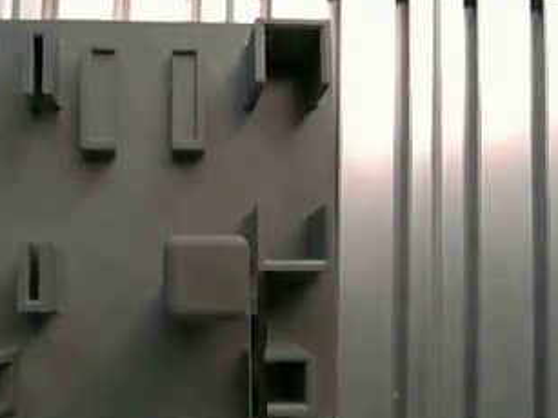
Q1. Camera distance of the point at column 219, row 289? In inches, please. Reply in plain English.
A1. The point at column 219, row 289 has a depth from the camera of 9.4 in.

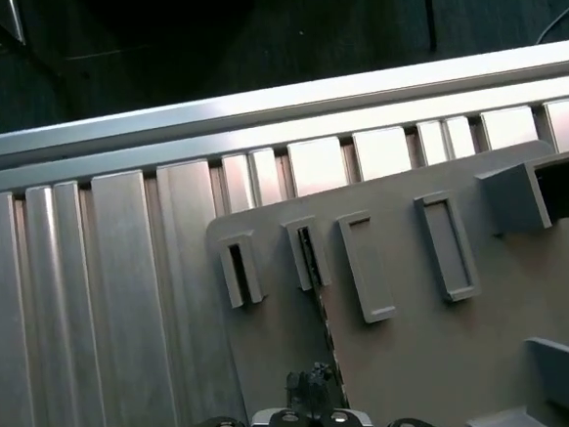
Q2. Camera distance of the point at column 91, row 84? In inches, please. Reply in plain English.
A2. The point at column 91, row 84 has a depth from the camera of 41.1 in.

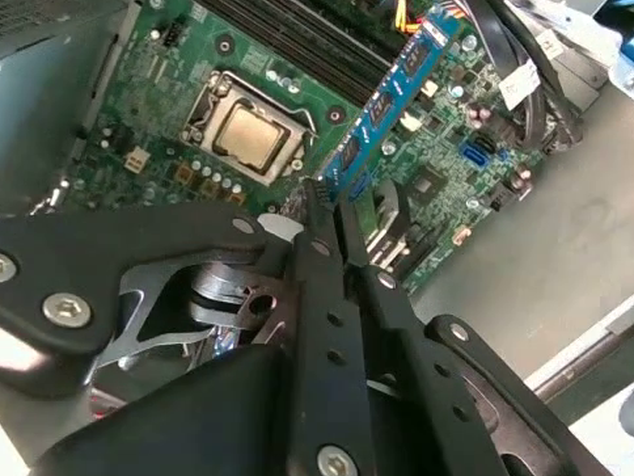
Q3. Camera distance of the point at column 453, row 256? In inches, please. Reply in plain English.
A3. The point at column 453, row 256 has a depth from the camera of 14.3 in.

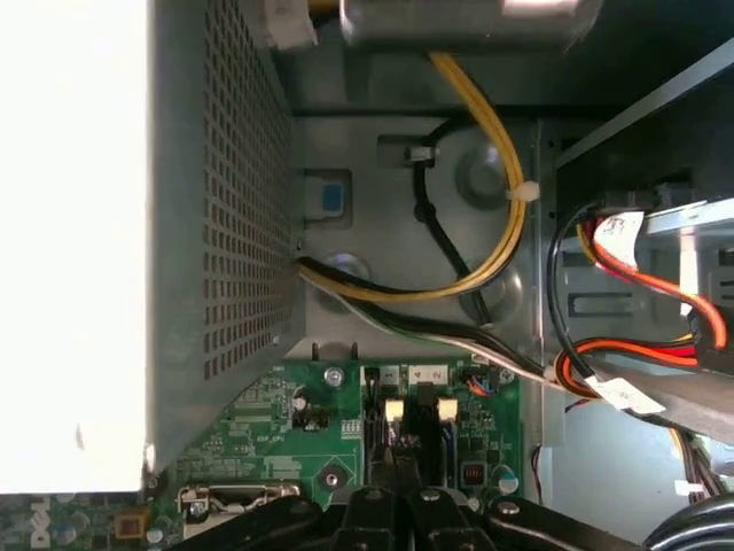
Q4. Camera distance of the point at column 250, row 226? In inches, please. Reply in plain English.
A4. The point at column 250, row 226 has a depth from the camera of 4.0 in.

